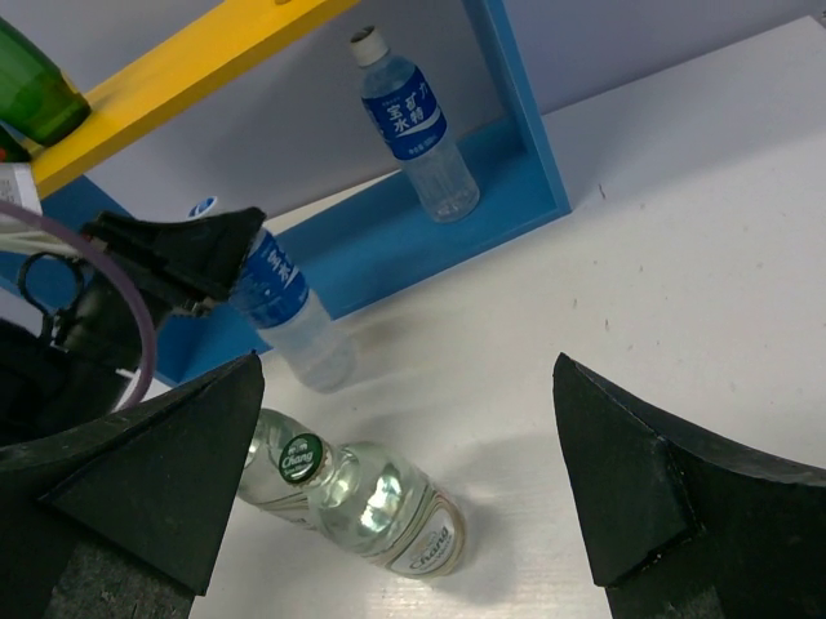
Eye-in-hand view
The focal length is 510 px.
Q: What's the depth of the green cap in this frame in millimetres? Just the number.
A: 260
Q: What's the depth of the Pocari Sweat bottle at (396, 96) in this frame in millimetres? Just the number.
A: 452
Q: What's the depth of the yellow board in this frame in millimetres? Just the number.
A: 401
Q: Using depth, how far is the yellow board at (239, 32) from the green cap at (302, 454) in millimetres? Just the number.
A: 337
